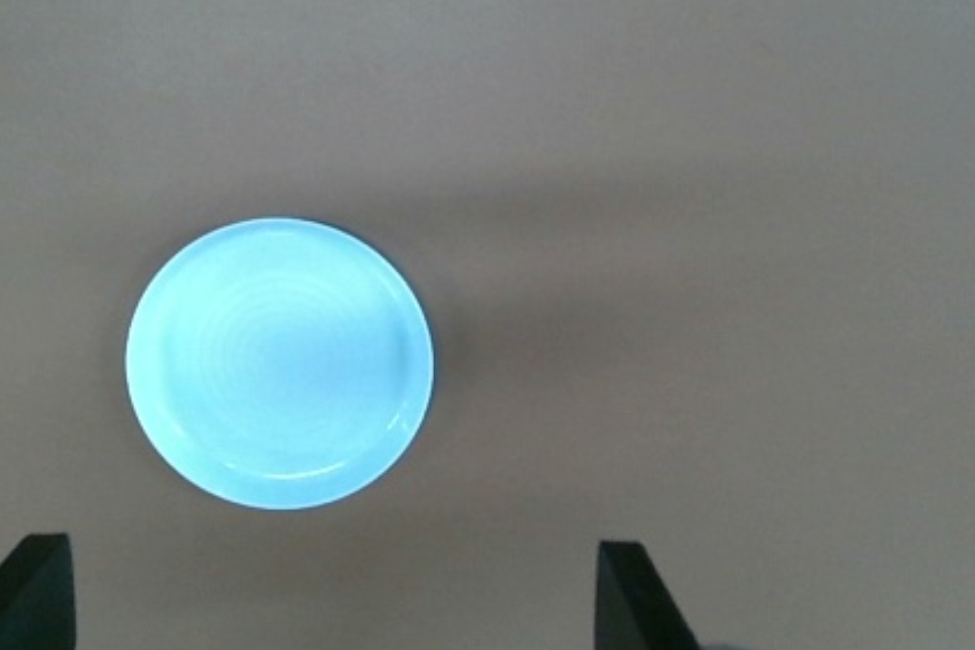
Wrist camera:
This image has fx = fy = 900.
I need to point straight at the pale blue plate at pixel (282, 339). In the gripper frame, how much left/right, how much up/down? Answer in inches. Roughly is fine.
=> Left by 2 in and down by 2 in
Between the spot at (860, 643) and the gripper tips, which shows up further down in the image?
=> The spot at (860, 643)
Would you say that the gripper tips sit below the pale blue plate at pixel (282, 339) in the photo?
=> Yes
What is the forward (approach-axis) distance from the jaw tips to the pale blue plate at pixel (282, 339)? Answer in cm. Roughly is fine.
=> 38 cm
